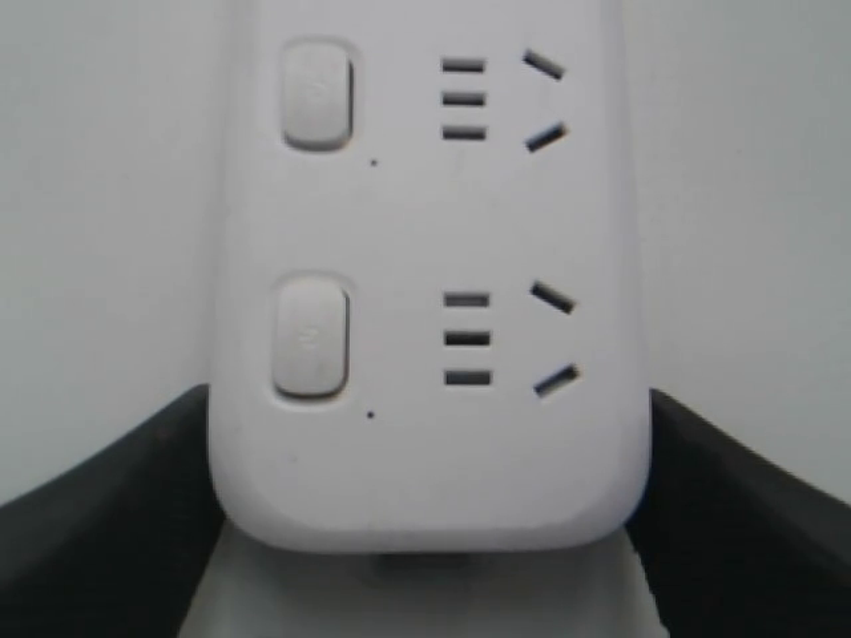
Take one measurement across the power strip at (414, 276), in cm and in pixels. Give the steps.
True span: about 6.4 cm
Edges: (221, 276), (637, 276)
Apparent span = 637 - 221 = 416 px
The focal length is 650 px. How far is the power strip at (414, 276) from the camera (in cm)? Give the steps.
Distance from the camera = focal length * true span / apparent span = 650 * 6.4 / 416 = 10.0 cm
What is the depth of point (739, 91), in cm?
14.6
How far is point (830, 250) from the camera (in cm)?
14.1
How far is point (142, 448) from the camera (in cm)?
9.0
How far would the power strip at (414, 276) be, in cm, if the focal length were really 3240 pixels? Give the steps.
Distance from the camera = focal length * true span / apparent span = 3240 * 6.4 / 416 = 49.8 cm
